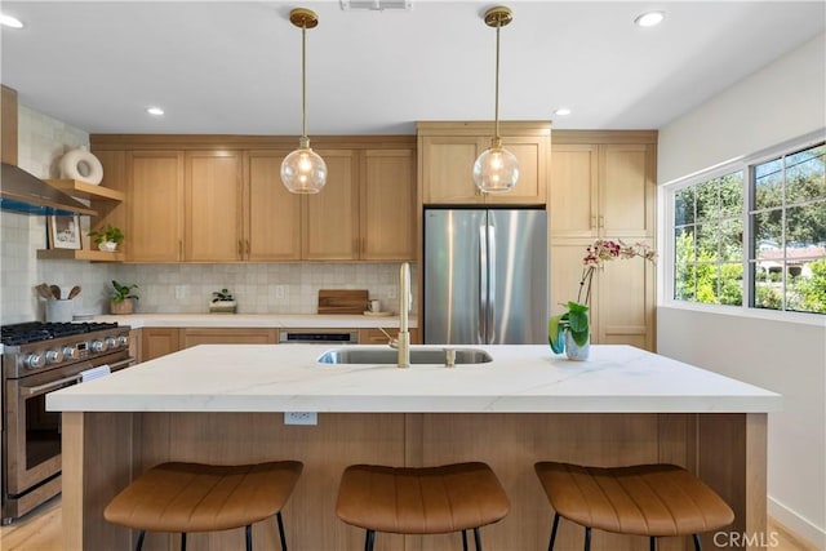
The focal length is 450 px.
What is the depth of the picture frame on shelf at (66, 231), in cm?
337.3
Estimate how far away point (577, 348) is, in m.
1.78
